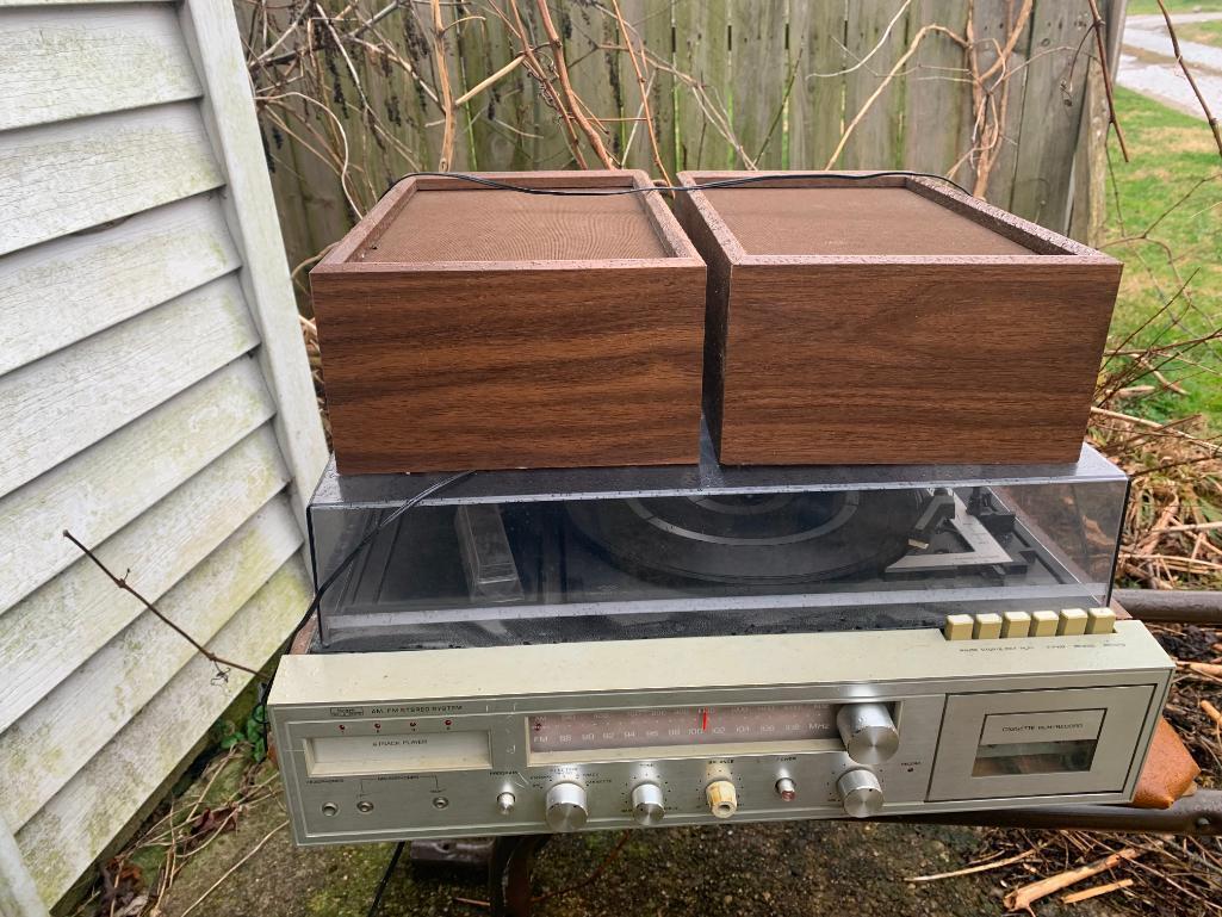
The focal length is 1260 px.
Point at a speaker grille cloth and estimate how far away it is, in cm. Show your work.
Pixel: (851, 224)
Opposite edges: (718, 211), (1030, 251)
Apparent size = √((1030 − 718)² + (251 − 211)²) = 315 px
Physical size ≈ 20.3 cm
Distance from the camera = focal length × physical size / apparent size = 1260 × 20.3 / 315 = 81.2 cm
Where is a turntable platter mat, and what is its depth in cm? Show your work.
Pixel: (754, 534)
Opposite edges: (578, 530), (911, 532)
Apparent size = √((911 − 578)² + (532 − 530)²) = 333 px
Physical size ≈ 19.8 cm
Distance from the camera = focal length × physical size / apparent size = 1260 × 19.8 / 333 = 74.9 cm
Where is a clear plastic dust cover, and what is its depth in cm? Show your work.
Pixel: (706, 550)
Opposite edges: (315, 569), (1116, 532)
Apparent size = √((1116 − 315)² + (569 − 532)²) = 802 px
Physical size ≈ 47.1 cm
Distance from the camera = focal length × physical size / apparent size = 1260 × 47.1 / 802 = 74.0 cm
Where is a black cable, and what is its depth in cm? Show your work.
Pixel: (681, 189)
Opposite edges: (388, 189), (965, 189)
Apparent size = 965 − 388 = 577 px
Physical size ≈ 42.8 cm
Distance from the camera = focal length × physical size / apparent size = 1260 × 42.8 / 577 = 93.5 cm
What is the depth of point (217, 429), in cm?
128.6
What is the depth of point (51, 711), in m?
1.086
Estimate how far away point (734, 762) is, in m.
0.707
